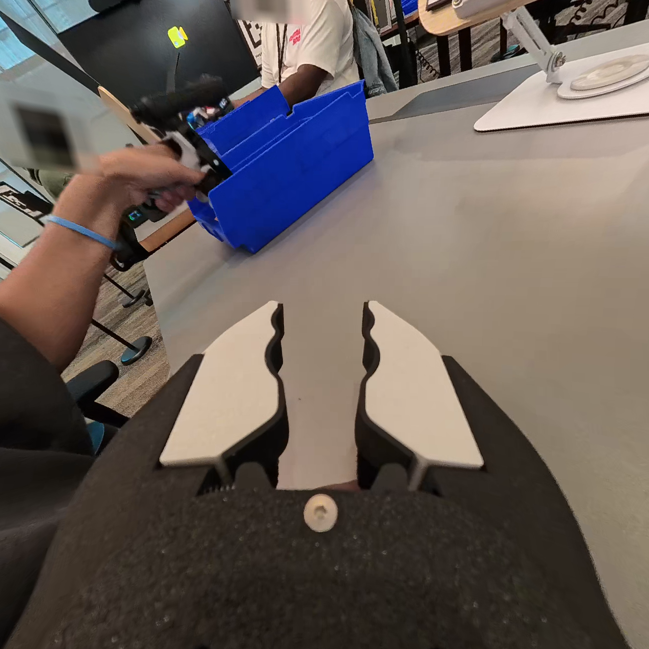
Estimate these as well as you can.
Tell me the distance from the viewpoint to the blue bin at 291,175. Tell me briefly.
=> From the lens, the blue bin at 291,175 is about 387 millimeters away.
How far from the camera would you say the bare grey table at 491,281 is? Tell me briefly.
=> The bare grey table at 491,281 sits 202 millimeters from the camera.
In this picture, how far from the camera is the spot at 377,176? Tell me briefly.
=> The camera is separated from the spot at 377,176 by 409 millimeters.
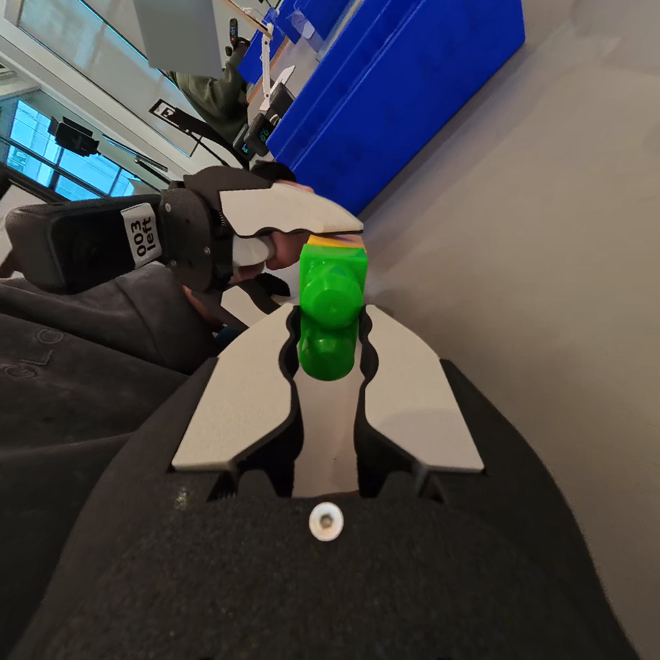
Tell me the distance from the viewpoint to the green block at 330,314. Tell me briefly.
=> From the lens, the green block at 330,314 is about 121 millimeters away.
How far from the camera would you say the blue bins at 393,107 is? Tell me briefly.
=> The blue bins at 393,107 sits 281 millimeters from the camera.
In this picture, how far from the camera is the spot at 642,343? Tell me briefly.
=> The camera is separated from the spot at 642,343 by 137 millimeters.
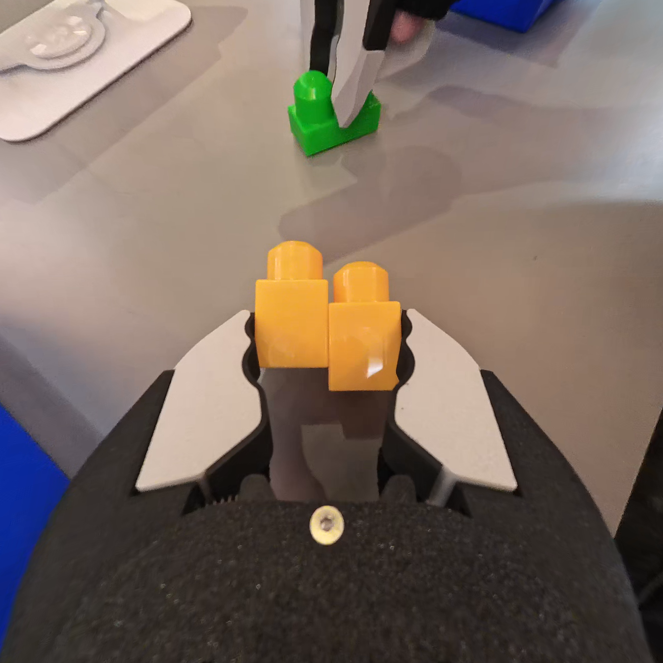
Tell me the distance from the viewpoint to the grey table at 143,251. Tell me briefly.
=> From the lens, the grey table at 143,251 is about 200 millimeters away.
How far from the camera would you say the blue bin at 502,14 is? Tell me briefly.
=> The blue bin at 502,14 sits 248 millimeters from the camera.
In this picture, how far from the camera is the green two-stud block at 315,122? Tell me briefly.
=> The camera is separated from the green two-stud block at 315,122 by 198 millimeters.
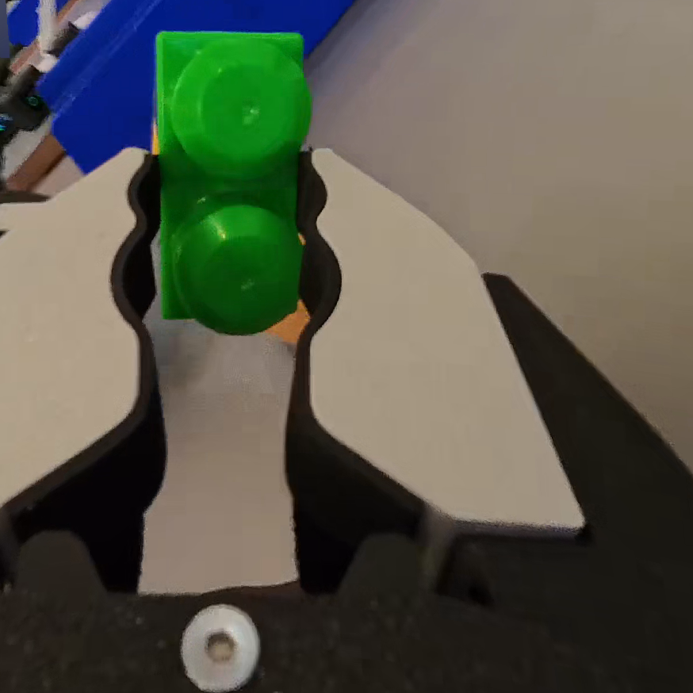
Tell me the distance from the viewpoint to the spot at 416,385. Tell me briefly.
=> From the lens, the spot at 416,385 is about 82 millimeters away.
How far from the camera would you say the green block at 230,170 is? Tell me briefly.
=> The green block at 230,170 sits 116 millimeters from the camera.
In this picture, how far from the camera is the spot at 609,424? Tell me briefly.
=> The camera is separated from the spot at 609,424 by 82 millimeters.
